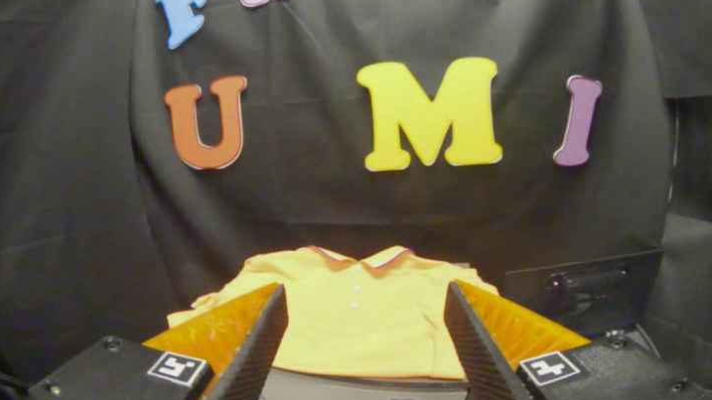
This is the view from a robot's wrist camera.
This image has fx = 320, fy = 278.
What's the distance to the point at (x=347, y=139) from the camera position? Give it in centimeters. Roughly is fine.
81
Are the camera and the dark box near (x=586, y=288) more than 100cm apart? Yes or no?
no
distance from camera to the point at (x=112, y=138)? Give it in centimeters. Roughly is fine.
80
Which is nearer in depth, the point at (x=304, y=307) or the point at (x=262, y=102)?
point at (x=304, y=307)
